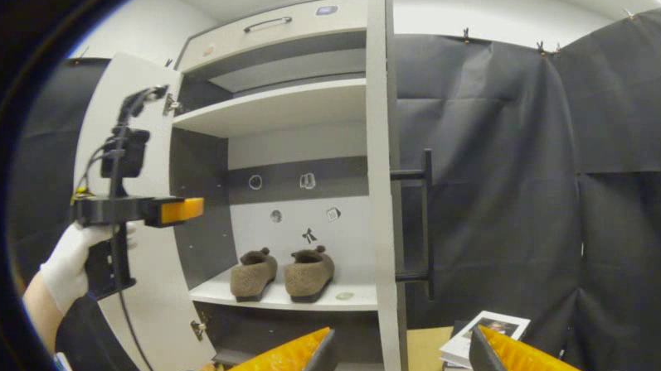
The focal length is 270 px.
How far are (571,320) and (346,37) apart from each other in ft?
4.906

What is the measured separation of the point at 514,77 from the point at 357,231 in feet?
3.246

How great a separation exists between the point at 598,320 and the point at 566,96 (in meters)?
1.129

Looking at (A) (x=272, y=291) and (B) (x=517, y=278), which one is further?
(B) (x=517, y=278)

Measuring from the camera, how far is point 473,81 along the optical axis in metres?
0.912

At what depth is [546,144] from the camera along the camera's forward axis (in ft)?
2.629

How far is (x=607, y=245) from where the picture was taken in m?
0.542

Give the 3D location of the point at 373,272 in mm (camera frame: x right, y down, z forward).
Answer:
(102, 245, 618)

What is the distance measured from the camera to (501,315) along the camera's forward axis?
57.4cm

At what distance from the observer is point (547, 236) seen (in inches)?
30.30

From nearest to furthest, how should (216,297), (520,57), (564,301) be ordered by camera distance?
(216,297)
(564,301)
(520,57)

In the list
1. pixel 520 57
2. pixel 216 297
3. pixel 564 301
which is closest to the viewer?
pixel 216 297

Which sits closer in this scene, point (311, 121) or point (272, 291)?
point (272, 291)

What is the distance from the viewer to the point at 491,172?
873 millimetres

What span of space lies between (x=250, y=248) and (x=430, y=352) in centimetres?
67.0

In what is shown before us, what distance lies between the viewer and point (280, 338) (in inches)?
24.15

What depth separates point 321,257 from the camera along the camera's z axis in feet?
1.834

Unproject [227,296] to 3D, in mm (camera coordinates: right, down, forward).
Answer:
(-246, 259, 513)

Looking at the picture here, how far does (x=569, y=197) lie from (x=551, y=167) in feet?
0.528

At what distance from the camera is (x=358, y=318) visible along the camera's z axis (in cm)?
69.7

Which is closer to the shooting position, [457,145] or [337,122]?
[337,122]

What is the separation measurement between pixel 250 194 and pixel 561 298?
131.8 centimetres

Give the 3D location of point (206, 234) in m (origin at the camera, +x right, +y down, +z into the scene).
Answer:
(-0.352, 0.132, 0.666)
